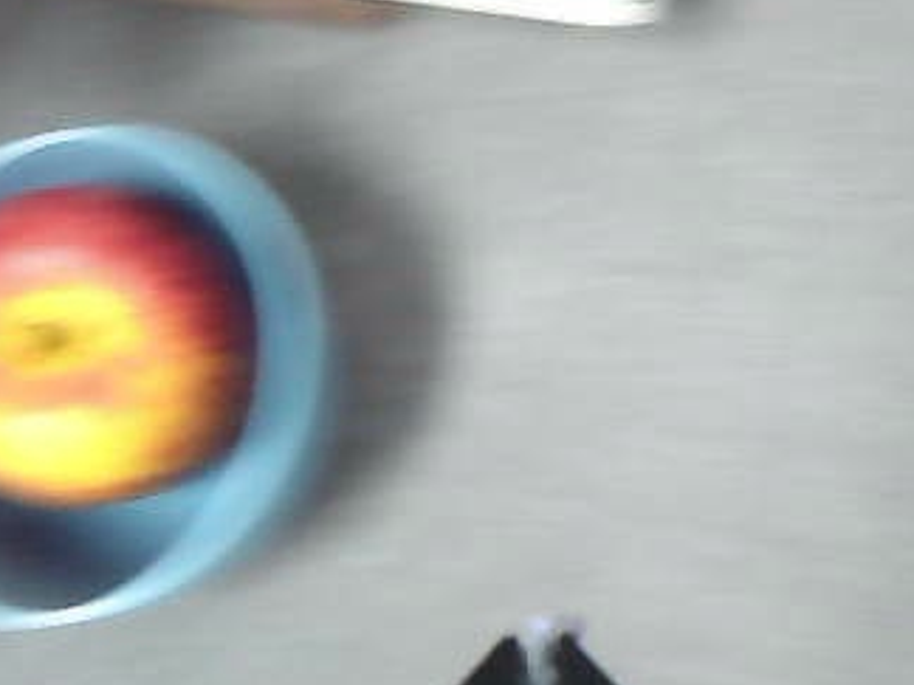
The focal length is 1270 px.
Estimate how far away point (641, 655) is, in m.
0.307
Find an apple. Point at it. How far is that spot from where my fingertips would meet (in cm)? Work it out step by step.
Where the fingertips would meet: pixel (540, 666), depth ~ 13.4 cm
Apple: pixel (77, 325), depth ~ 29.2 cm
Ahead = object depth - fingertip depth = 29.2 - 13.4 = 15.8 cm
Right of the fingertips ~ -10.6 cm
Down from the fingertips ~ -4.8 cm
Straight-line distance = sqrt(ahead**2 + right**2 + down**2) = sqrt(15.8**2 + (-10.6)**2 + (-4.8)**2) = 19.6 cm
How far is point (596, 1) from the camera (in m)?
0.300
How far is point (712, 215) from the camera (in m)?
0.330
